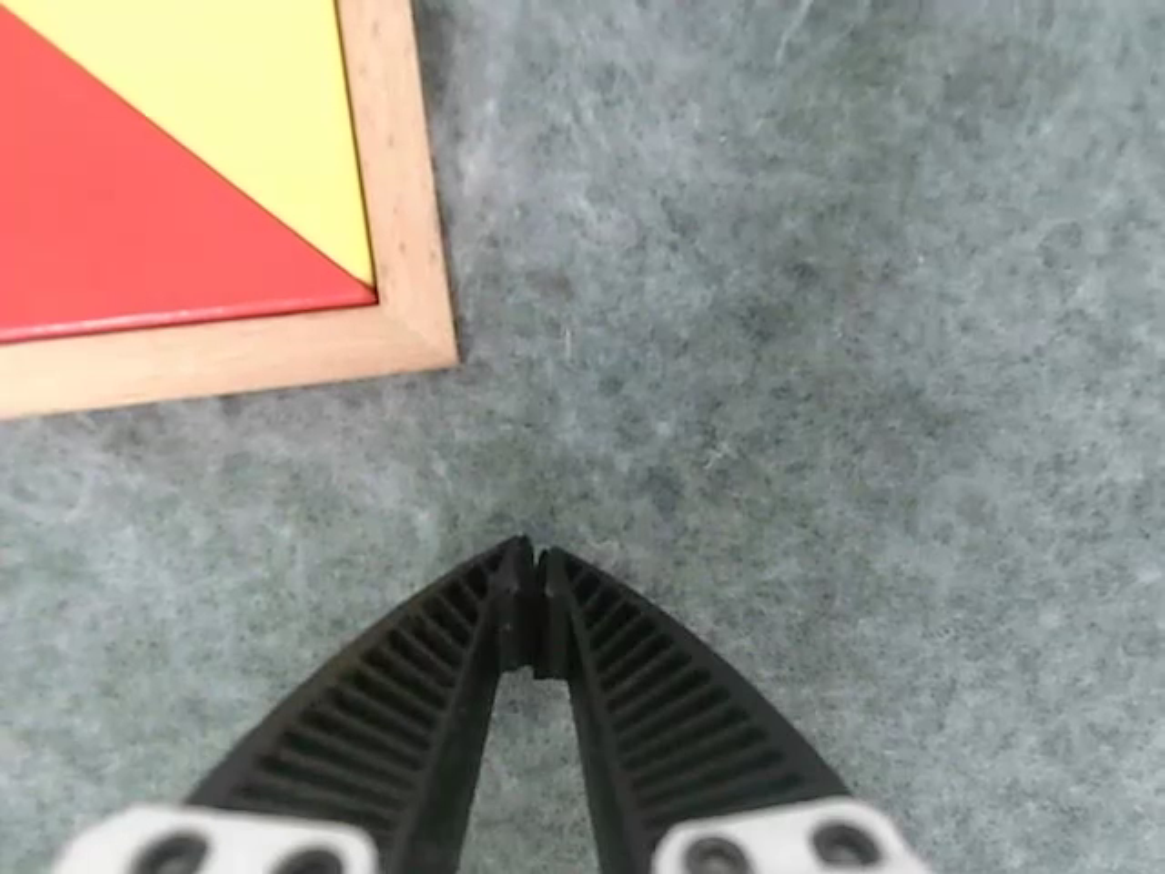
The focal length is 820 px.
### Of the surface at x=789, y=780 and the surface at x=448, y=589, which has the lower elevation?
the surface at x=448, y=589

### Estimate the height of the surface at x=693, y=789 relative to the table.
5.3 centimeters

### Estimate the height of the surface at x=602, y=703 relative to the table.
4.0 centimeters

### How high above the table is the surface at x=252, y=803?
5.1 centimeters

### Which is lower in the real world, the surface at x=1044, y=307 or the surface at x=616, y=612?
the surface at x=1044, y=307

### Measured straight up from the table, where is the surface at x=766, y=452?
0.0 centimeters

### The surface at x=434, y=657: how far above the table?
3.0 centimeters

